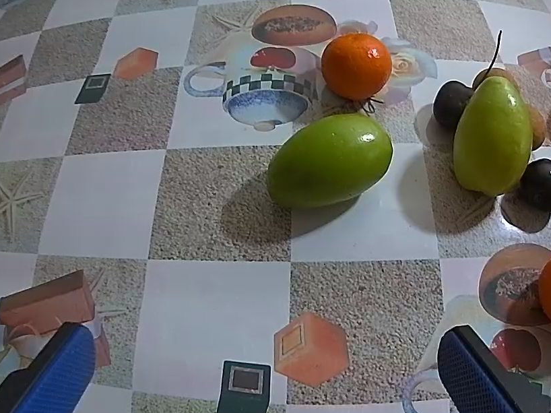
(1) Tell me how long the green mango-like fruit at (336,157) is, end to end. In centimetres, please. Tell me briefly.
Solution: 5.4cm end to end.
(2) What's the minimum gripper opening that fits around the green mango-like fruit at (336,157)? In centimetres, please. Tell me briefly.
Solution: I'd estimate 3.5cm.
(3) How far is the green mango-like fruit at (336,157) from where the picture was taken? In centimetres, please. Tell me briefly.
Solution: It's 16.4cm away.
